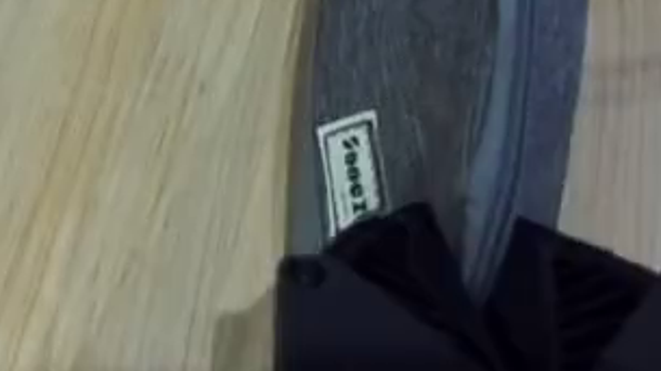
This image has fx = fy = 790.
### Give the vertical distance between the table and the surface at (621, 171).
Its height is 0.000 meters.

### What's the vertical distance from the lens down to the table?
The camera is at 0.251 meters.

